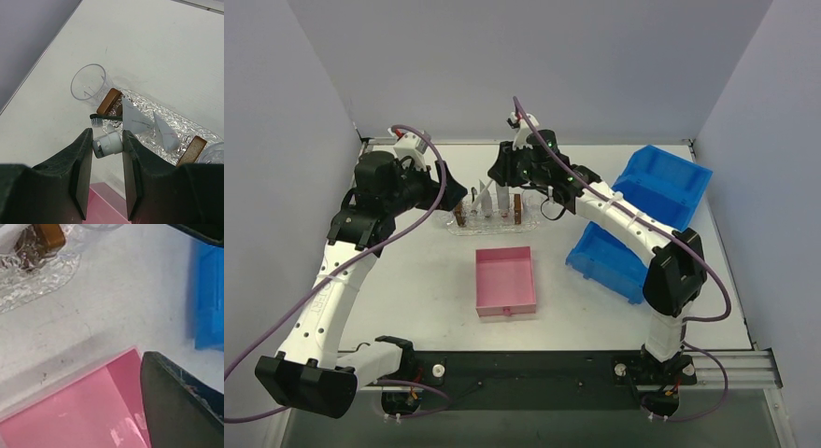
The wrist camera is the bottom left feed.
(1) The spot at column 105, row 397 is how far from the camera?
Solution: around 48.0cm
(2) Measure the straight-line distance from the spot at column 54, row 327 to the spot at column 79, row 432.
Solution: around 10.9cm
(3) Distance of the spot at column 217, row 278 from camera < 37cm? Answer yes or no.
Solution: no
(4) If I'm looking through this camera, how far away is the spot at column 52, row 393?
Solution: around 41.5cm
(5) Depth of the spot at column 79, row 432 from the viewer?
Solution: around 46.0cm
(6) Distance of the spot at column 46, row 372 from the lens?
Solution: around 46.3cm
